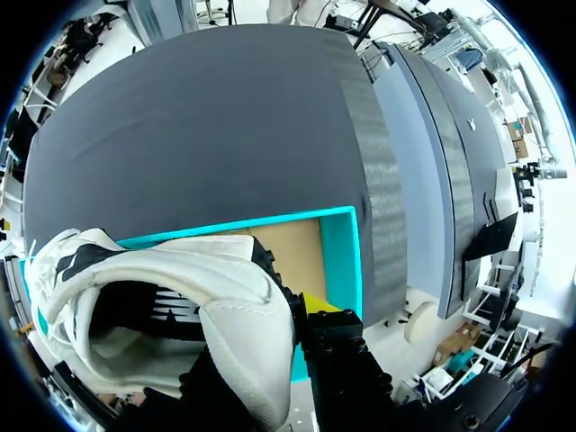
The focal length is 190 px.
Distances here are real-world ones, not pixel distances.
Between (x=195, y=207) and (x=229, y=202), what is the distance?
7.1cm

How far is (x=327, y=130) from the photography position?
1.319 ft

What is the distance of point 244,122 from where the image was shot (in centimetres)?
36.8

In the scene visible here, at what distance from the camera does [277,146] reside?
38.2cm

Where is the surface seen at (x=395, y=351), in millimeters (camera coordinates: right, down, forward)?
(1144, 1374, 1395)

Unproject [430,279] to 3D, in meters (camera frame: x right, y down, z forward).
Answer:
(0.638, 0.261, 0.634)

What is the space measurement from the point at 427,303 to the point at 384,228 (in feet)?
3.19

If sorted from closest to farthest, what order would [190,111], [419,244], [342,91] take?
[190,111]
[342,91]
[419,244]

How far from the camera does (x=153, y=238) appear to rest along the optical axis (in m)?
0.21

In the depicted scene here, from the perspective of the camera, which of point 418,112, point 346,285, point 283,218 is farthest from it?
point 418,112

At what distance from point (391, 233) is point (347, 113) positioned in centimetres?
32.9

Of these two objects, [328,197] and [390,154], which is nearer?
[328,197]

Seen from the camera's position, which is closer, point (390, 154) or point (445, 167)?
point (390, 154)

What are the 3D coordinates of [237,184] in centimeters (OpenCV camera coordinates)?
(-9.9, -7.1, 36.8)

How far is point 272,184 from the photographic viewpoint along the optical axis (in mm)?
381

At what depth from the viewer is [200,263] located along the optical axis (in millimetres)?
78

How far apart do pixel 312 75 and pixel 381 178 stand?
0.33 m

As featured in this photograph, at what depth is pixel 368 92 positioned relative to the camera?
0.43 meters

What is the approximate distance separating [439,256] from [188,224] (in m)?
0.88

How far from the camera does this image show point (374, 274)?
43.2 cm

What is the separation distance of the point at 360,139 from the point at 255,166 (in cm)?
26.8

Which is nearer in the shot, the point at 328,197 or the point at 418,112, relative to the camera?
the point at 328,197

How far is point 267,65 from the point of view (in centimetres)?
37.5
